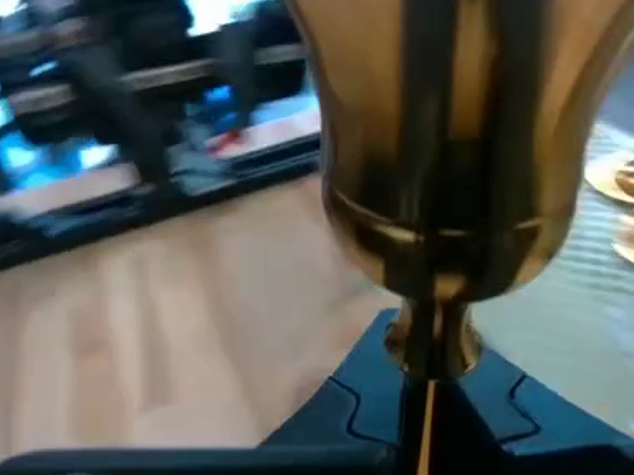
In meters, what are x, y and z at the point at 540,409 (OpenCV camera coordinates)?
(0.027, 0.021, 0.063)

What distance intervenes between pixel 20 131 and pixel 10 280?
1.256 feet

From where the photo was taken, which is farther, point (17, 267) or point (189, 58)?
point (17, 267)

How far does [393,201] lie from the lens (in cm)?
6.8

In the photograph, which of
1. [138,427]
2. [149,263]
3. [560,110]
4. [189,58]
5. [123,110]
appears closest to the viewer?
[560,110]

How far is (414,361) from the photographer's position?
0.080 meters

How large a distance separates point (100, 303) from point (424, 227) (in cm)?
57.6

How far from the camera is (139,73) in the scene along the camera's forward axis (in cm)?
31.9

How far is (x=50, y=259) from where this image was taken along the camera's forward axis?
26.19 inches

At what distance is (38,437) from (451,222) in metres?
0.493

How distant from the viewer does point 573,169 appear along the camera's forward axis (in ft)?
0.221

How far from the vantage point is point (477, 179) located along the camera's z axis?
6.3 centimetres

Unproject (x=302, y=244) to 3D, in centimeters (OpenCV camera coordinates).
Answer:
(-1.5, 0.8, 61.7)

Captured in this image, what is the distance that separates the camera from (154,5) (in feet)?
1.048

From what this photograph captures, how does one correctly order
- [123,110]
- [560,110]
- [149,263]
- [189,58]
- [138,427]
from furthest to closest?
[149,263] → [138,427] → [189,58] → [123,110] → [560,110]

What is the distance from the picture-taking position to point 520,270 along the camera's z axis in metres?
0.071

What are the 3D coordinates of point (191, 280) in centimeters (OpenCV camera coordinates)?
(-13.3, 4.7, 59.5)

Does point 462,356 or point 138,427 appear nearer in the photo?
point 462,356

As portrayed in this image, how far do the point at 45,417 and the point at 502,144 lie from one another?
512 millimetres

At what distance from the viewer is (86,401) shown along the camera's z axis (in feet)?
1.585

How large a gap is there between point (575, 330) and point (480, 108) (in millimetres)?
253

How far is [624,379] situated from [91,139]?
0.312m

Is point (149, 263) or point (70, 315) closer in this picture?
point (70, 315)
